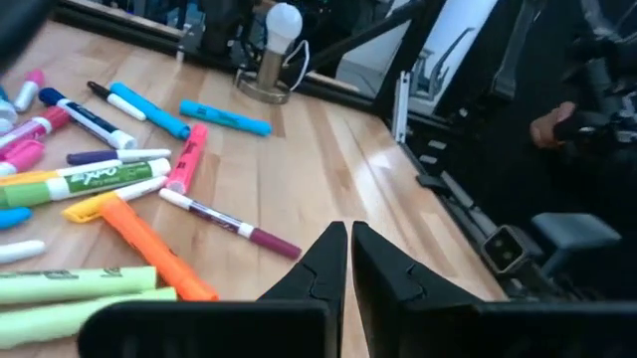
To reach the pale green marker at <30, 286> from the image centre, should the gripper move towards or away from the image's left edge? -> Towards.
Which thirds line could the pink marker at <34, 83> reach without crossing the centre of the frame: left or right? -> Left.
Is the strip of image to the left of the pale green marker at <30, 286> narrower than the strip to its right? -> Yes.
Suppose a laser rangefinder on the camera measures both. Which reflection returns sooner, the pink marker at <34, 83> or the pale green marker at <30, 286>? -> The pale green marker.
